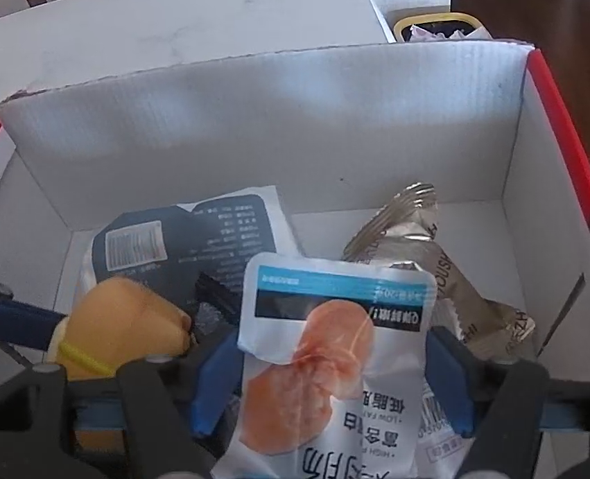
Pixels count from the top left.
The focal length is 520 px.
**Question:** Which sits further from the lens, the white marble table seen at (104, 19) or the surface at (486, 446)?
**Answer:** The white marble table seen at (104, 19)

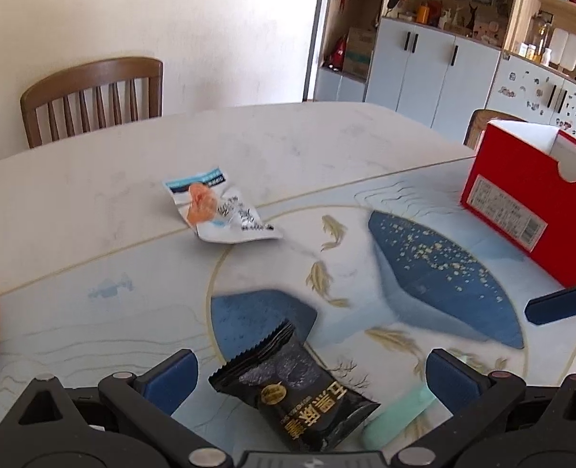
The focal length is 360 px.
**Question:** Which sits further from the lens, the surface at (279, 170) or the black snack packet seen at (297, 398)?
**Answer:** The surface at (279, 170)

